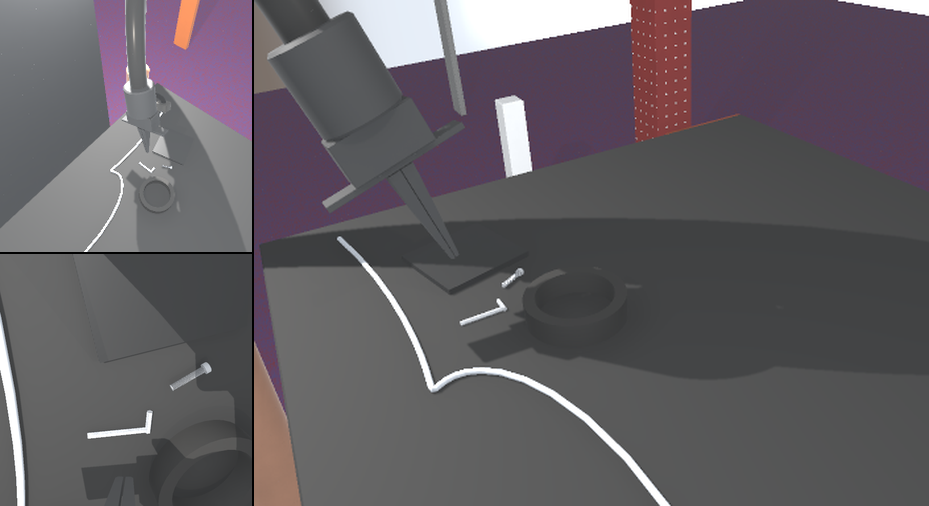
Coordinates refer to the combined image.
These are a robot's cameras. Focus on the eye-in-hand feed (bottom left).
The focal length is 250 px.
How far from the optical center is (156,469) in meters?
0.198

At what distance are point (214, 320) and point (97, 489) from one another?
156 millimetres

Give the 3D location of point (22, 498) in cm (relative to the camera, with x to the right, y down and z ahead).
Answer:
(-7.4, 8.5, 18.3)

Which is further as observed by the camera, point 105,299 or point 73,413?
point 73,413

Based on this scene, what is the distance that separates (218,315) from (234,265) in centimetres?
3.0

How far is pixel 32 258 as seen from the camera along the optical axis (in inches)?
5.08

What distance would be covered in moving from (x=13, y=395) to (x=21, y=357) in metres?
0.023

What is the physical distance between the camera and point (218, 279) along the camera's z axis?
0.148 metres

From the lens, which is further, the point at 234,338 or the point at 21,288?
the point at 234,338

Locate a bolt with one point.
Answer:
(191, 376)

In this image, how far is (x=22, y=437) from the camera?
0.169m

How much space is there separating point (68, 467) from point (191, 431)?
0.097 meters

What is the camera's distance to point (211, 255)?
14.1 cm

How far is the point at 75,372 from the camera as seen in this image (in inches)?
6.26

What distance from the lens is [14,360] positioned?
0.148m

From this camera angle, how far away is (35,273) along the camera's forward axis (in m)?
0.132

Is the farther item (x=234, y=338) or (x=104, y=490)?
(x=104, y=490)

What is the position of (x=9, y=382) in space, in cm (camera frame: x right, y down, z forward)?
(-6.7, 0.2, 14.7)

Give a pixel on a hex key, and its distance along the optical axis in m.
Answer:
(125, 431), 0.182 m
